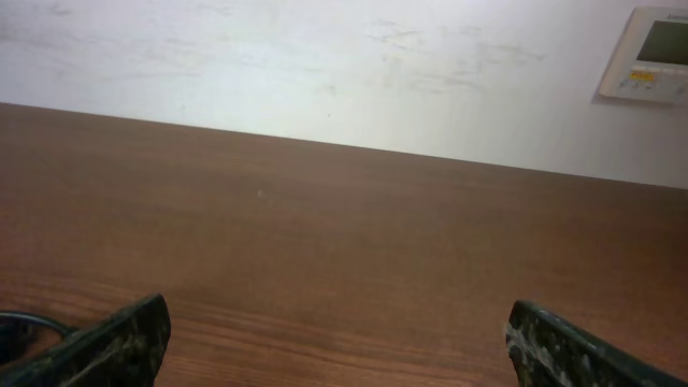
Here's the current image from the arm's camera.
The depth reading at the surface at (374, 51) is 546 millimeters.
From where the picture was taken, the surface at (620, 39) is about 498 millimeters away.
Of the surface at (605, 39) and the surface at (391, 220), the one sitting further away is the surface at (605, 39).
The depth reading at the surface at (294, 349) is 269 millimeters.
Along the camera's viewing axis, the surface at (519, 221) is 460 millimeters out.
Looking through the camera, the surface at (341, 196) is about 476 millimeters away.
